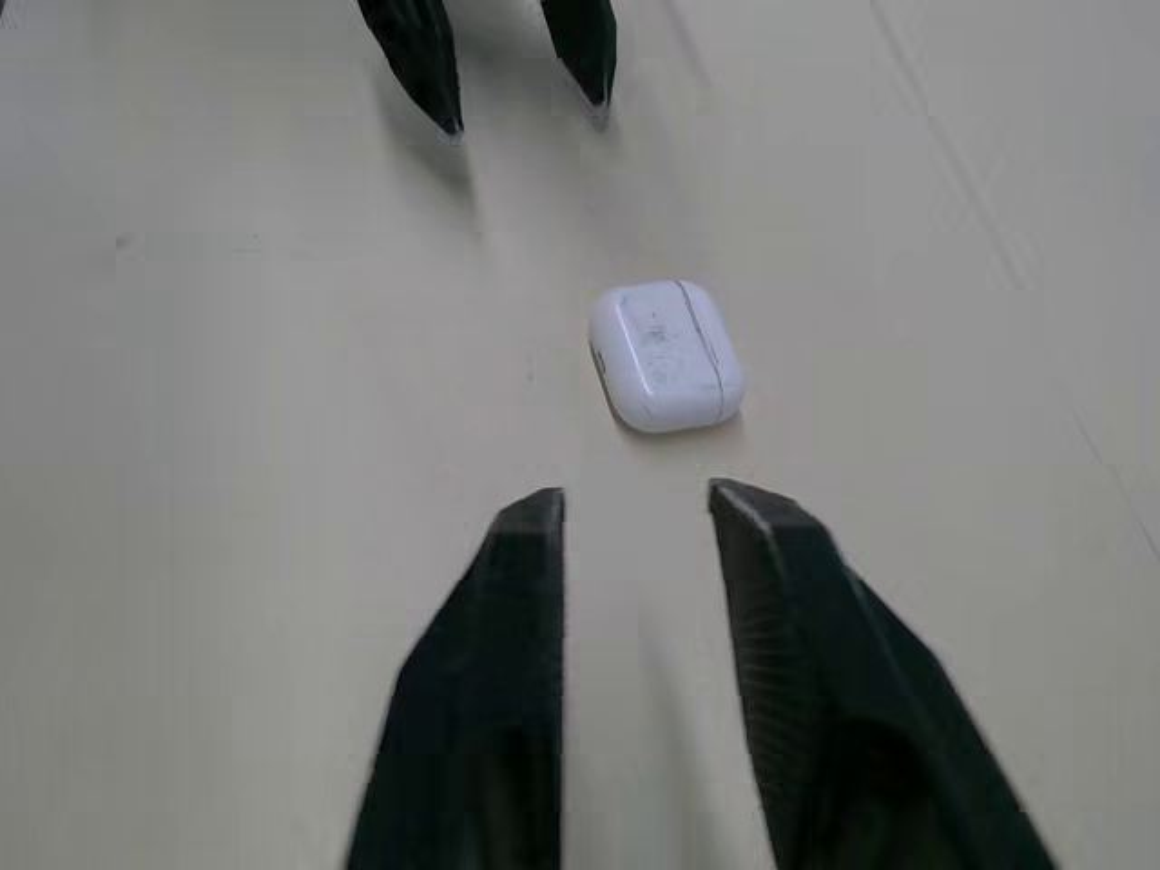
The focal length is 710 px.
Question: Width across the case, please.
(1) 4cm (2) 8cm (3) 15cm
Answer: 1

